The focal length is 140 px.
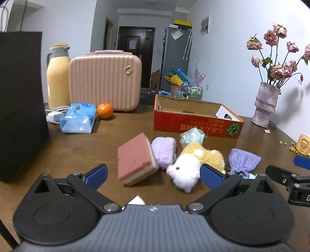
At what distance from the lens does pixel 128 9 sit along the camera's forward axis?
3295 millimetres

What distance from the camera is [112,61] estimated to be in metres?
0.486

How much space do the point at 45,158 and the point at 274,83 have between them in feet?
3.214

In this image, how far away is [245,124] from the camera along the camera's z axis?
2.069 ft

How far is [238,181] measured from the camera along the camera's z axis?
8.0cm

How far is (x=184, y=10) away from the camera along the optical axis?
2707 millimetres

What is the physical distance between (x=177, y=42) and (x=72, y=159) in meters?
3.098

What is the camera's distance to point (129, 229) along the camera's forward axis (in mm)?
46

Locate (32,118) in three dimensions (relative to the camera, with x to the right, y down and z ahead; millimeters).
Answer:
(-338, -31, 298)

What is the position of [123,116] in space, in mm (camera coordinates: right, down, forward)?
(-120, -51, 559)

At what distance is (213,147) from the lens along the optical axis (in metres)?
0.417

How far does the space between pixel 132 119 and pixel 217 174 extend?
0.463m

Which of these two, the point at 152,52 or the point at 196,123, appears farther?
the point at 152,52

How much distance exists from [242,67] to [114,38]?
3888 millimetres

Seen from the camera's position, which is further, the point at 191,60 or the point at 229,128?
the point at 191,60

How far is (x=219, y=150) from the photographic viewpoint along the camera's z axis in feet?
1.326

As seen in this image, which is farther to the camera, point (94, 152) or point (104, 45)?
point (104, 45)
